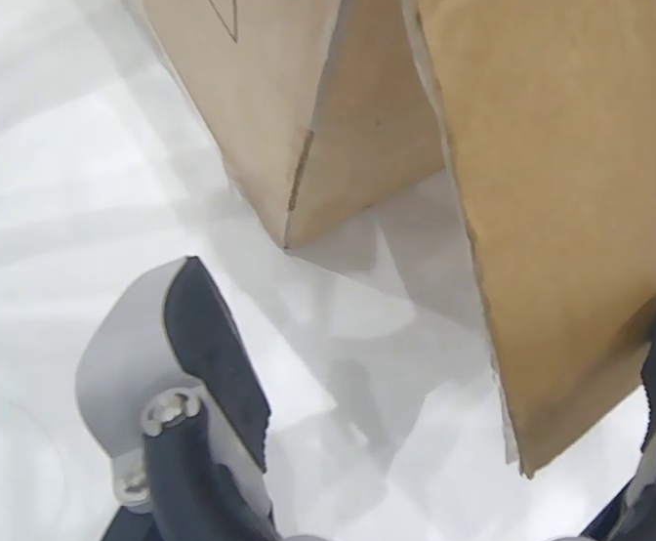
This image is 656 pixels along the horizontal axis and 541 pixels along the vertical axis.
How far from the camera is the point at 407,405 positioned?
0.207 meters

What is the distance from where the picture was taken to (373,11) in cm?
7.7

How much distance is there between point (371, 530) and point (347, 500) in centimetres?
1.7

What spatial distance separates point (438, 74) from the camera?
0.067m

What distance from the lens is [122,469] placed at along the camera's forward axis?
0.089m

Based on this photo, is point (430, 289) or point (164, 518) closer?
point (164, 518)

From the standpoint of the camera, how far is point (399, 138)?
0.148 meters

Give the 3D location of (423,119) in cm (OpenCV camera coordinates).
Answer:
(2.9, -4.7, 14.2)

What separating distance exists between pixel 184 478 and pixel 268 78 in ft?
0.275

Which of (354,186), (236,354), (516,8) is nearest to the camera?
(516,8)

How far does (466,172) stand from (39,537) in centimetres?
19.6

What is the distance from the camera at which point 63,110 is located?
0.703 feet

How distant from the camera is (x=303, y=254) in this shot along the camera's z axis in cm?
21.5

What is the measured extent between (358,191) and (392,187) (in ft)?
0.099

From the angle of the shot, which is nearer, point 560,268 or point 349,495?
point 560,268

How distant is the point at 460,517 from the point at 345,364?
0.281 feet

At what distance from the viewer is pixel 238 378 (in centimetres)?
11.2

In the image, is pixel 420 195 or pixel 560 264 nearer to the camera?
pixel 560 264

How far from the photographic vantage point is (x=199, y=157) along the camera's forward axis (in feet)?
0.715

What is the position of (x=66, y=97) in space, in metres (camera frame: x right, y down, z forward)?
(-0.107, -0.072, 0.216)

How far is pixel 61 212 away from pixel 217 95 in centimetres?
8.9

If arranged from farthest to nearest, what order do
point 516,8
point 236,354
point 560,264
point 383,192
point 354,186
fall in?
point 383,192, point 354,186, point 236,354, point 560,264, point 516,8

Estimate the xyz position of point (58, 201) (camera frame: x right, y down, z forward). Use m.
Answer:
(-0.105, -0.027, 0.206)
